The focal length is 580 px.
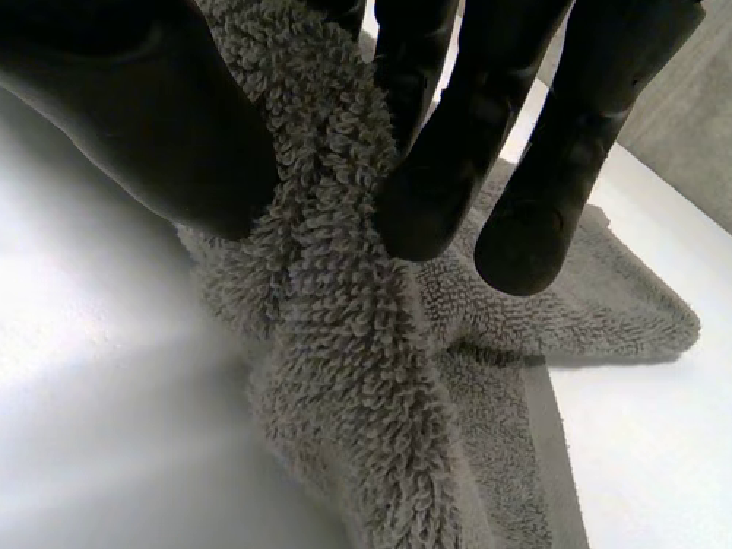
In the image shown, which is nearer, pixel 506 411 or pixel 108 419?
pixel 108 419

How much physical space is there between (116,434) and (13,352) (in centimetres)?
3.7

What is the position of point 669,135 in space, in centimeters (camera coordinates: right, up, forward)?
(33.7, 15.5, 65.8)

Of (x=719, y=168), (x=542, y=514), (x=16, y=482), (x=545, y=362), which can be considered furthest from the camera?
(x=719, y=168)

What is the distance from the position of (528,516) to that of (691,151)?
1.938 ft

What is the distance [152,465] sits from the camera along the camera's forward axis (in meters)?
0.145

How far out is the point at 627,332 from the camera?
0.279 metres

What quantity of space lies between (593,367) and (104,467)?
0.710 ft

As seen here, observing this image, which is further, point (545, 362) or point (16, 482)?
point (545, 362)

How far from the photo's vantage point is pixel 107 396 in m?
0.153

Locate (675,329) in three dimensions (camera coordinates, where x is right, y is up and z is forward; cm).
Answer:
(16.0, -2.8, 30.3)

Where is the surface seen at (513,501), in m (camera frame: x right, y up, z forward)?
(0.048, -0.074, 0.186)

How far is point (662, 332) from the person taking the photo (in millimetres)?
295

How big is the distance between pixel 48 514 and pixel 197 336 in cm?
6.5

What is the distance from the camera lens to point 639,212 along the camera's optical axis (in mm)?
550

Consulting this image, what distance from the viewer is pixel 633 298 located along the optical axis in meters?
0.308

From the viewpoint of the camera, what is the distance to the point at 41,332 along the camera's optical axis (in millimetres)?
157

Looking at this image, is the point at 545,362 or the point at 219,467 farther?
the point at 545,362

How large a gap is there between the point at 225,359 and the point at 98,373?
3.7cm

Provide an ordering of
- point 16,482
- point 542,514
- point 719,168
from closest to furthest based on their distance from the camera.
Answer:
point 16,482
point 542,514
point 719,168

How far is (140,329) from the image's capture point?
0.559ft

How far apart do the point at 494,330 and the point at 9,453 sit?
17.0 centimetres

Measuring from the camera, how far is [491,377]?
8.77 inches
